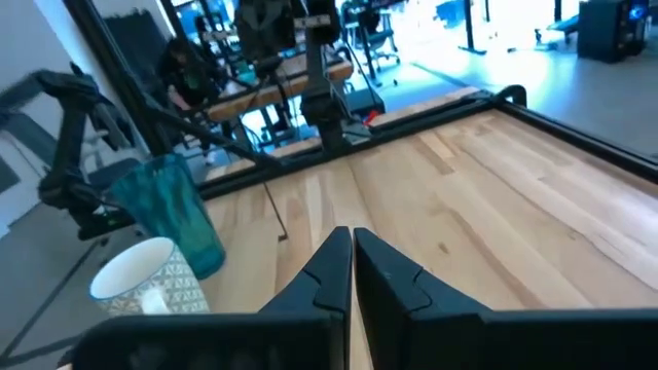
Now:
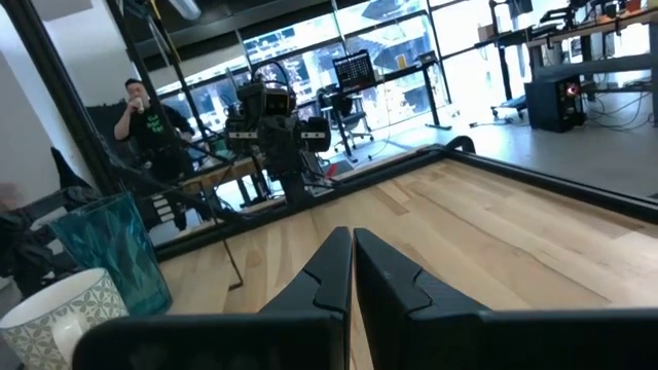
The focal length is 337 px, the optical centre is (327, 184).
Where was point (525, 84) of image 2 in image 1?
[581, 3]
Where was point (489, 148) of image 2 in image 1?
[528, 81]
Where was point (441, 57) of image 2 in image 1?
out of view
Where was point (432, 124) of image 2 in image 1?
[465, 47]
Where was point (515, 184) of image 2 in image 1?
[572, 151]
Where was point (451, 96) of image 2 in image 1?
[490, 12]
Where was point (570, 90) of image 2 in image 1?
[633, 13]
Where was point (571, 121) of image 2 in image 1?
[625, 50]
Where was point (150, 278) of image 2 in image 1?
[206, 236]
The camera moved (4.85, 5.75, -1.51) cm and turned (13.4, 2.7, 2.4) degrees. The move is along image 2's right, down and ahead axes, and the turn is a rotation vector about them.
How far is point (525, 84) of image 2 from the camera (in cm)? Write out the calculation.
Match in image 1: (581, 3)
Lens distortion: small
Corrected for the turn = (581, 3) rotated by (-13.4, -2.7, -2.4) degrees = (531, 90)
Disparity in x = 531 − 525 = 6 px, too small to triangulate
Estimated depth ≈ 338.1 cm
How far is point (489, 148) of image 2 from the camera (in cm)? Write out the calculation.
Match in image 1: (528, 81)
Lens distortion: small
Corrected for the turn = (528, 81) rotated by (-13.4, -2.7, -2.4) degrees = (496, 157)
Disparity in y = 157 − 148 = 9 px, too small to triangulate
Estimated depth ≈ 339.2 cm
